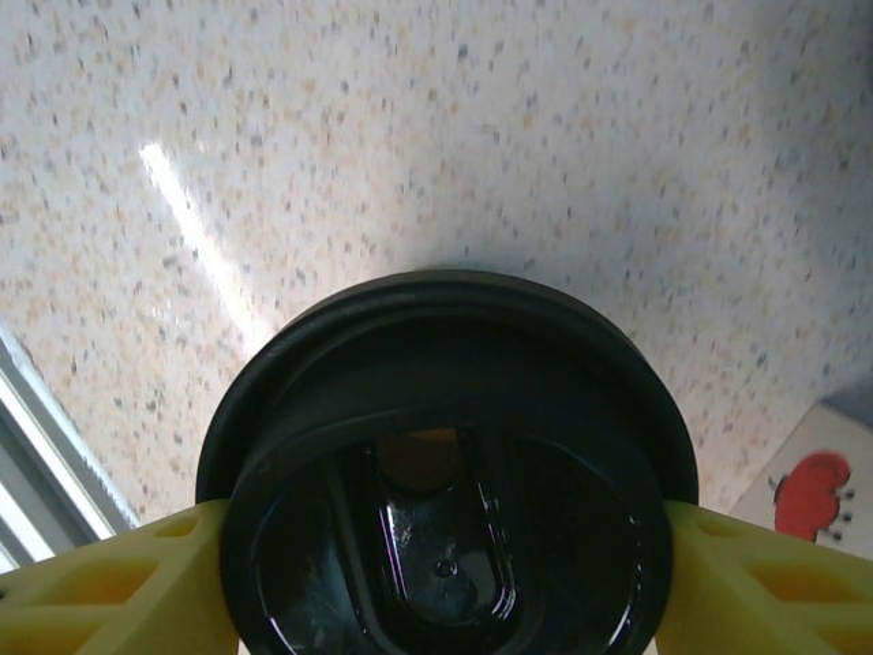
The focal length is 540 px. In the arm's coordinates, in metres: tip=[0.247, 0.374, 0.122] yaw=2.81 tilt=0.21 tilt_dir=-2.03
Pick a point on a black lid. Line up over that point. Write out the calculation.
Black lid: pixel (444, 532)
Where the gripper would land: (446, 531)
Gap right in the picture ~ -0.001 m
Gap up in the picture ~ 0.005 m
Picture right, in the arm's axes = (cos(yaw), sin(yaw)) = (cos(2.81), sin(2.81)) = (-0.946, 0.326)
Picture up, in the arm's axes = (-sin(yaw), cos(yaw)) = (-0.326, -0.946)
Move = gap right * picture right + gap up * picture up = -0.001 * (-0.946, 0.326) + 0.005 * (-0.326, -0.946) = (-0.001, -0.005) m
Target = tip + move = (0.247, 0.374) + (-0.001, -0.005) = (0.246, 0.369) m
Distance to move = sqrt((-0.001)**2 + (-0.005)**2) = 0.005 m
Already lined up (within 0.02 m)? 0.005 < 0.02, so yes
